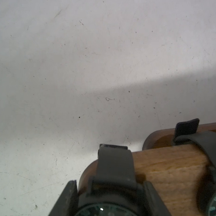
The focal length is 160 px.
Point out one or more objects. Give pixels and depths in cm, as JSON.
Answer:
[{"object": "bar", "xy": [173, 177], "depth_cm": 9.7}]

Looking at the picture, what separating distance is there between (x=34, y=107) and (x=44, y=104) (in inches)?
0.44

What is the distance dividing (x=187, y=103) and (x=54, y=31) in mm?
172

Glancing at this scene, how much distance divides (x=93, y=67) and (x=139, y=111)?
0.071 m

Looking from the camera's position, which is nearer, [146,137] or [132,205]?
[132,205]

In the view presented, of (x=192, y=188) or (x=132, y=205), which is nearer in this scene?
(x=132, y=205)

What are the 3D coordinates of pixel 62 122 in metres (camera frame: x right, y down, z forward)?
(-0.051, 0.015, 0.177)

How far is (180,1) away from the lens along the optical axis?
0.183 metres

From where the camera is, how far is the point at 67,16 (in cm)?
17.5

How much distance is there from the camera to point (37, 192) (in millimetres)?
177

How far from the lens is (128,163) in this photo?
9.2 centimetres

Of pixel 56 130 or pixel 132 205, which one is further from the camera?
pixel 56 130

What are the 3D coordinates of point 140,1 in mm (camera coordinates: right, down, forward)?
(38, -117, 180)

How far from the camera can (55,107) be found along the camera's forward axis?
0.176 meters

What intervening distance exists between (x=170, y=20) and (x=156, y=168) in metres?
0.162

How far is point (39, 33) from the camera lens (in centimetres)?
17.3

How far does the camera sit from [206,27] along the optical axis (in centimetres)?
18.5

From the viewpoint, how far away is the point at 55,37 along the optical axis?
174mm
